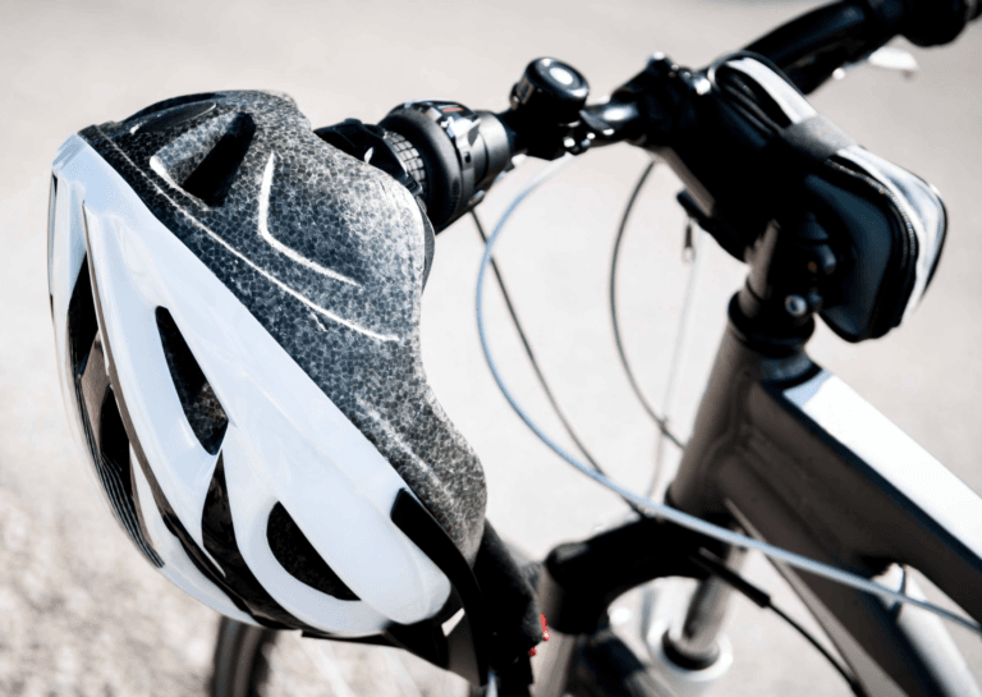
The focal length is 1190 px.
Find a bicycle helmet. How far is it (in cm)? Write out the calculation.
Location: (256, 361)
Endpoints: (148, 108), (367, 633)
Size in pixels = √((367 - 148)² + (633 - 108)²) = 569 px
Actual size ≈ 24.8 cm
Distance from the camera = focal length × actual size / size in pixels = 1190 × 24.8 / 569 = 51.9 cm
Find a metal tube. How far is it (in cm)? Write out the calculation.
Location: (705, 618)
Endpoints: (687, 659), (735, 548)
Size in pixels = √((735 - 687)² + (659 - 548)²) = 121 px
Actual size ≈ 8.5 cm
Distance from the camera = focal length × actual size / size in pixels = 1190 × 8.5 / 121 = 83.6 cm
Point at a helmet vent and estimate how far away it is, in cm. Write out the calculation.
Location: (192, 386)
Endpoints: (159, 307), (218, 450)
Size in pixels = √((218 - 159)² + (450 - 307)²) = 155 px
Actual size ≈ 6.8 cm
Distance from the camera = focal length × actual size / size in pixels = 1190 × 6.8 / 155 = 52.2 cm
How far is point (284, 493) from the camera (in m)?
0.521
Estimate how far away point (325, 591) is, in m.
0.560
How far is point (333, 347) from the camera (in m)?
0.502
